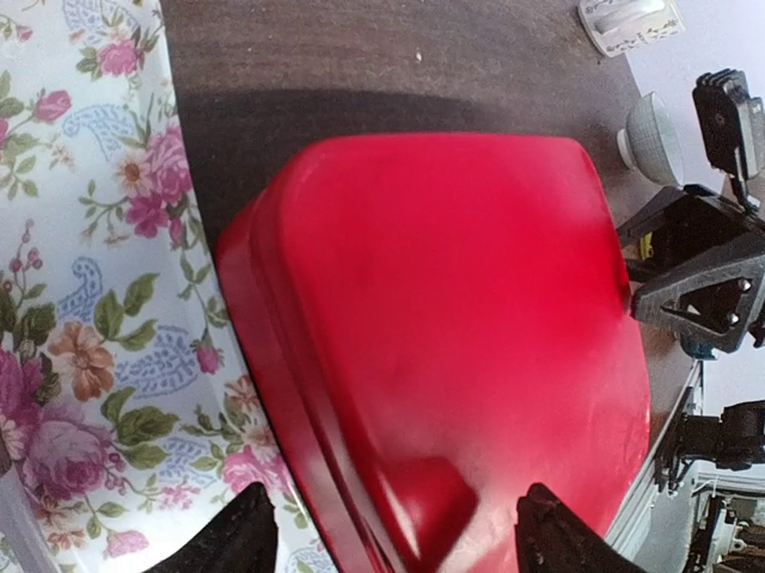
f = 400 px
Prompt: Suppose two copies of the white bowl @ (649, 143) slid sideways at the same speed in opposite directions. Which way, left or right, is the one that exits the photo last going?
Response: left

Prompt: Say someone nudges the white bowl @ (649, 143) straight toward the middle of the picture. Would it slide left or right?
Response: left

